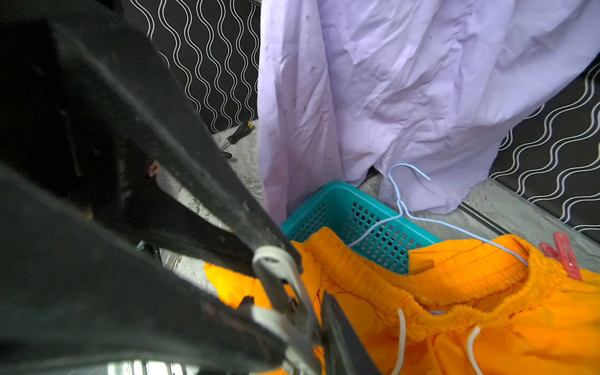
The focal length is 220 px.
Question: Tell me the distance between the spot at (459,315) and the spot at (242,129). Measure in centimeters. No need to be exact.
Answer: Approximately 59 cm.

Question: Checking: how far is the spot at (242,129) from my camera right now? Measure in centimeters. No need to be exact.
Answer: Approximately 62 cm.

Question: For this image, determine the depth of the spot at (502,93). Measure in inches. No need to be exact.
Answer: Approximately 10 in.

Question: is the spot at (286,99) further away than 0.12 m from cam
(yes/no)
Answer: Yes.

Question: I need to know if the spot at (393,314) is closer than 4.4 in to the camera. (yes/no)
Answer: No.

